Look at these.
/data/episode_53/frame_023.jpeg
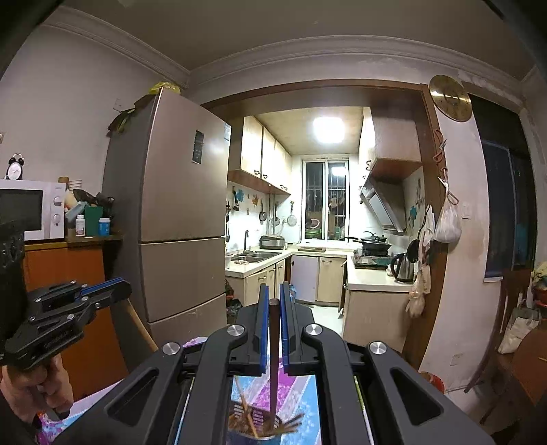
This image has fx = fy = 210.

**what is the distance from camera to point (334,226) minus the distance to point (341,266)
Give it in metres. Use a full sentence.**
Taking point (341,266) as the reference, point (334,226) is farther away by 0.61 metres.

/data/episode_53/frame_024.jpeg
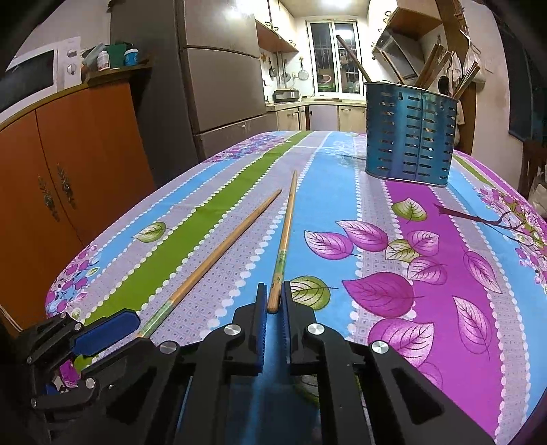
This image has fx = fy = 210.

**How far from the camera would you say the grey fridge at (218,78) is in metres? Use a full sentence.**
The z-distance from the camera to the grey fridge at (218,78) is 0.65 metres.

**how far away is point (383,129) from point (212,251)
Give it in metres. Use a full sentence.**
In the real scene, point (212,251) and point (383,129) are separated by 0.26 metres, point to point.

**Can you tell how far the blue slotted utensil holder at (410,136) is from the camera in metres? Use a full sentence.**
From the lens, the blue slotted utensil holder at (410,136) is about 0.22 metres away.

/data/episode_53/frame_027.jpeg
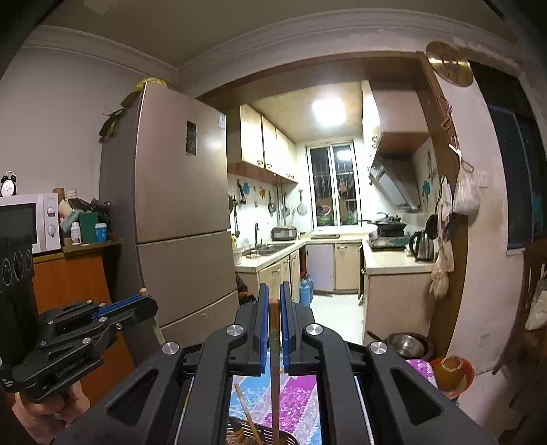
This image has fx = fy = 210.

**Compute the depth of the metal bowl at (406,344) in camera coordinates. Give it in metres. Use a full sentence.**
Relative to the camera, the metal bowl at (406,344) sits at a depth of 1.05 metres.

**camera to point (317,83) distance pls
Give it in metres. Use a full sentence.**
Seen from the camera, point (317,83) lies at a depth of 1.18 metres.

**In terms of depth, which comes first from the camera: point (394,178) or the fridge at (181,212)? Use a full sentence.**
Checking point (394,178) against the fridge at (181,212), the one with less depth is the fridge at (181,212).

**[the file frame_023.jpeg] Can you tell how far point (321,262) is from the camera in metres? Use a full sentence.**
Point (321,262) has a depth from the camera of 2.86 metres.

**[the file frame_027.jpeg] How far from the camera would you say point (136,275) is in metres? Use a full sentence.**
Point (136,275) is at a depth of 0.71 metres.

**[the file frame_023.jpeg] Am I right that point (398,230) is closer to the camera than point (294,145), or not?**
Yes

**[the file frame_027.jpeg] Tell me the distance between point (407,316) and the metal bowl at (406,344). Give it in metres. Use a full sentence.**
From point (407,316) to the metal bowl at (406,344) it is 0.20 metres.

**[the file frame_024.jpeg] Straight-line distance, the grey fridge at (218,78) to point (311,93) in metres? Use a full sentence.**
Taking depth into account, the grey fridge at (218,78) and point (311,93) are 2.72 metres apart.

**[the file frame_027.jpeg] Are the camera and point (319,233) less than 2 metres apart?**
No

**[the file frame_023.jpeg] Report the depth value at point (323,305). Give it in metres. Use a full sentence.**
The camera's distance to point (323,305) comes out to 2.90 metres.

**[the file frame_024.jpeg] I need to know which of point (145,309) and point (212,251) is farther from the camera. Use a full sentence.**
From the camera's viewpoint, the farther of point (145,309) and point (212,251) is point (212,251).

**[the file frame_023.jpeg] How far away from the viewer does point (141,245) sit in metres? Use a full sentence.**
The depth of point (141,245) is 0.72 metres.

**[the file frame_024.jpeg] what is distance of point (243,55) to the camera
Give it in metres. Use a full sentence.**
The camera depth at point (243,55) is 0.73 metres.

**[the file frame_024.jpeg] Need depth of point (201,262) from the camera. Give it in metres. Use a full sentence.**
Point (201,262) lies at roughly 0.16 metres from the camera.

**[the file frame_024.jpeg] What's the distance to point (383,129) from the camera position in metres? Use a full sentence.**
Along the camera's viewing axis, point (383,129) is 0.23 metres out.

